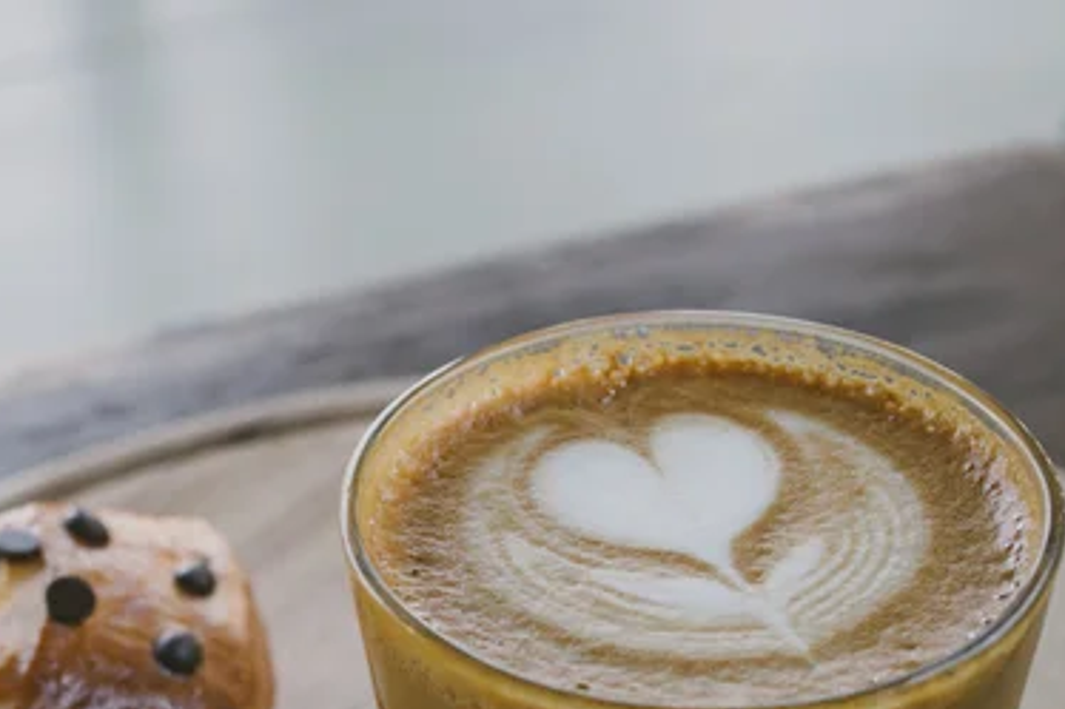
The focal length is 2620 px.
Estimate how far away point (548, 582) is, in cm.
30.6
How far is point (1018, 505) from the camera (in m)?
0.305
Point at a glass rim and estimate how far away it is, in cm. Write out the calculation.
Location: (767, 326)
Edges: (340, 496), (1063, 508)
Size in pixels = √((1063 - 340)² + (508 - 496)²) = 723 px
Real size ≈ 8.6 cm
Distance from the camera = focal length · real size / size in pixels = 2620 · 8.6 / 723 = 31.2 cm
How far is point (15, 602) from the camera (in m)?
0.364
